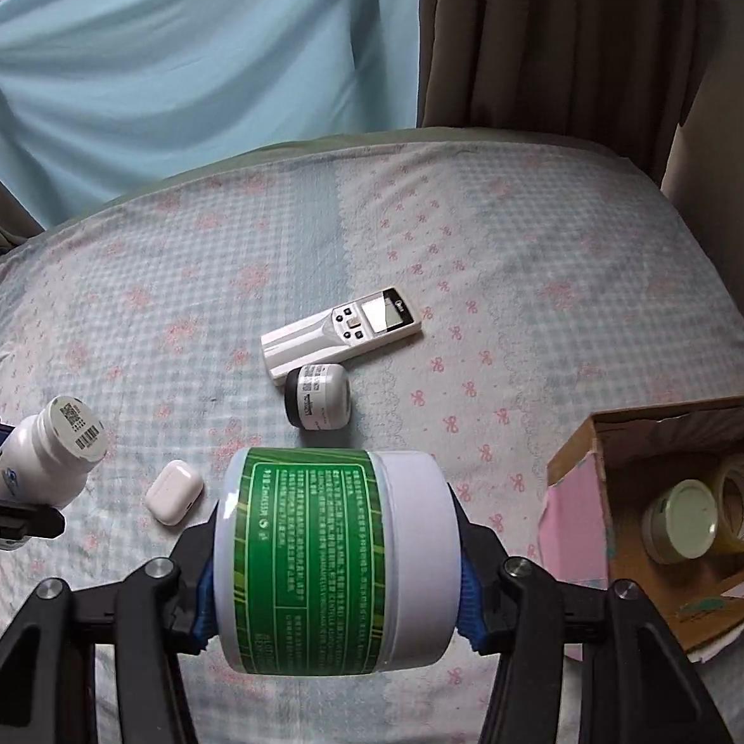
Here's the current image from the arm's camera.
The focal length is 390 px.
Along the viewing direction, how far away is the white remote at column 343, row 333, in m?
0.367 meters

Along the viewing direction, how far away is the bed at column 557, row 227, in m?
0.412 meters

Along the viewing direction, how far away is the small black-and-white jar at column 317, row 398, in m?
0.306 meters

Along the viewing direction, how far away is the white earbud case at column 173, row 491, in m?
0.316 meters

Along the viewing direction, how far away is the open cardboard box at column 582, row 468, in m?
0.215 meters

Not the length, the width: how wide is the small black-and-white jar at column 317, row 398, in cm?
5.3 centimeters

